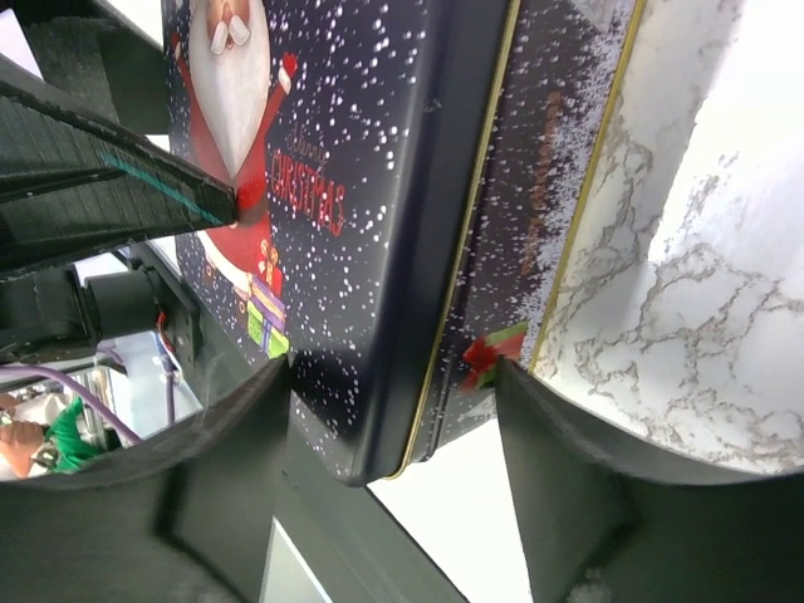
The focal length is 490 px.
distance gripper fingertips→the Santa tin @ (403,145)? A rough figure will do. Tell me briefly.
From the fingertips, the distance to the Santa tin @ (403,145) comes to 0.07 m.
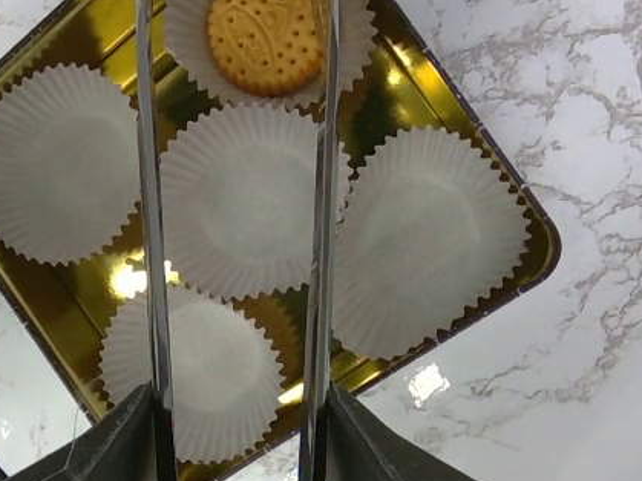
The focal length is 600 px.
distance gripper fingertips→the dark gold-rimmed tray @ (68,302)? A rough figure will do. Tell me briefly.
From the fingertips, the distance to the dark gold-rimmed tray @ (68,302) comes to 0.12 m.
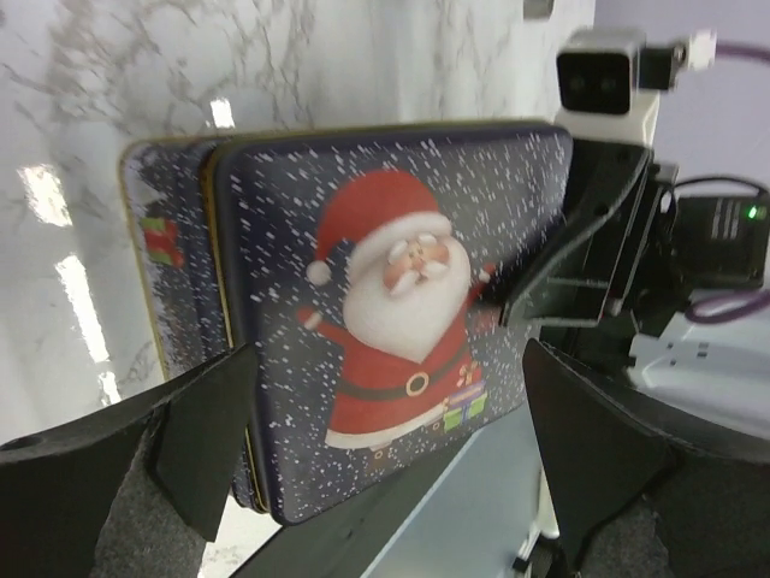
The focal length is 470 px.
distance gripper fingertips→the Santa lid @ (383,207)? A rough figure will do. Tell me briefly.
From the fingertips, the distance to the Santa lid @ (383,207) comes to 0.06 m.
